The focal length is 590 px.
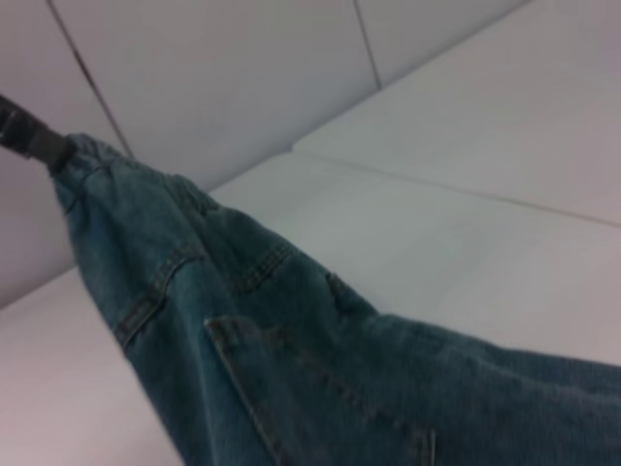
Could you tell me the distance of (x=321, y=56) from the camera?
851 millimetres

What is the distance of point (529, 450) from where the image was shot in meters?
0.296

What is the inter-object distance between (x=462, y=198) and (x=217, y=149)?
392 mm

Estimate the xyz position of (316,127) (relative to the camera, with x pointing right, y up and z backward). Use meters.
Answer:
(0.000, 0.160, -0.882)

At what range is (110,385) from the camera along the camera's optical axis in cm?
48.5

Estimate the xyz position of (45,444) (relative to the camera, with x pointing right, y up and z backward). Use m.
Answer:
(-0.206, -0.159, -0.448)

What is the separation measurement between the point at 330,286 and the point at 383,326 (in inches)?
2.18

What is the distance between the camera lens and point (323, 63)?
856 mm

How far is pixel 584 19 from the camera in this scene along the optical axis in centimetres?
86.7

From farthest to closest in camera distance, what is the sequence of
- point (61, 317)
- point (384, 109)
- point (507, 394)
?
point (384, 109) → point (61, 317) → point (507, 394)

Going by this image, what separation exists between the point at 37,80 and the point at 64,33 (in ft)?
0.199

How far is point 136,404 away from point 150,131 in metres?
0.410

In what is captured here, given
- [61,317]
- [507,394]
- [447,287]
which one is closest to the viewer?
[507,394]

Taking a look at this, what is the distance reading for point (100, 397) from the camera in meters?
0.476

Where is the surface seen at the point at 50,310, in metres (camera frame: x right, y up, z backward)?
(-0.297, -0.084, -0.661)

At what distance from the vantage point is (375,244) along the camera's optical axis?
531 mm

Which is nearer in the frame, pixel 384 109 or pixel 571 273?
pixel 571 273

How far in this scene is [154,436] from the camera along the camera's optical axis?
1.343ft

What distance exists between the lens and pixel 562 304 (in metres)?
0.377

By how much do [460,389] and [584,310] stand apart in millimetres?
99

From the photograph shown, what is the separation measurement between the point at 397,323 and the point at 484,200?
0.604 feet

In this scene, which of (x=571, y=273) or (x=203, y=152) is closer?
(x=571, y=273)
